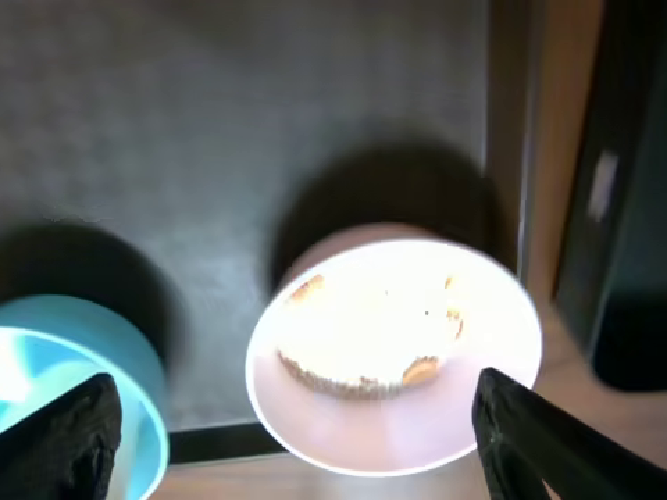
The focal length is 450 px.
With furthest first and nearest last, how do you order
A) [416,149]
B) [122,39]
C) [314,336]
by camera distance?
1. [314,336]
2. [416,149]
3. [122,39]

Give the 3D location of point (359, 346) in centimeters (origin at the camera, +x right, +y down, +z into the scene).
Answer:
(1.3, 5.0, 23.6)

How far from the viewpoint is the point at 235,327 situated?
0.229 m

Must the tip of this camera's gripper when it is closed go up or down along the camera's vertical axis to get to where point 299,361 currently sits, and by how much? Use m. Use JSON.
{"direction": "down", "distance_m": 0.024}

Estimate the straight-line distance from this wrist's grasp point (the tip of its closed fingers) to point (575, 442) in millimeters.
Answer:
53

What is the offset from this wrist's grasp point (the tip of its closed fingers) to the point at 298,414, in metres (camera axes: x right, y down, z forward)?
(-0.008, 0.047, 0.127)

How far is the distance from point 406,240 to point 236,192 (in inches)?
3.05

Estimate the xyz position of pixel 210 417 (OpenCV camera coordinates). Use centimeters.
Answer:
(-7.0, 9.5, 25.1)

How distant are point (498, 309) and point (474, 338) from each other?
2.5 centimetres

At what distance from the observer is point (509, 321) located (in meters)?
0.206

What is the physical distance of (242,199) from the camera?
0.662 ft

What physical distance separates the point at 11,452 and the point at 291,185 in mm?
155

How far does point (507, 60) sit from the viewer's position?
7.50 inches

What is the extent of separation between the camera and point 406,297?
225mm

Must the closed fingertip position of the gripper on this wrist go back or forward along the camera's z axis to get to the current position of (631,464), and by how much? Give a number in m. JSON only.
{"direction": "back", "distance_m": 0.035}

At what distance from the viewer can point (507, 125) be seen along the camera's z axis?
0.201 meters

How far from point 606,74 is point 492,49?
48 mm

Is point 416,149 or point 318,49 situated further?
point 416,149

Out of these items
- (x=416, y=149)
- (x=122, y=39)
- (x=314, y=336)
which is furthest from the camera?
(x=314, y=336)

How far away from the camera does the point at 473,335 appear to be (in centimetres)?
22.7

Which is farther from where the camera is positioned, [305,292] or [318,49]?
[305,292]

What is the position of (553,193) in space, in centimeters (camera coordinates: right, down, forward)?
(10.0, -2.6, 21.7)

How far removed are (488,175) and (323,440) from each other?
0.489ft

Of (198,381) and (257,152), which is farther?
(198,381)

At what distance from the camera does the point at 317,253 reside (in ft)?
0.659

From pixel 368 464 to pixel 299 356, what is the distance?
0.205ft

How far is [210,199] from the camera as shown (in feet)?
0.656
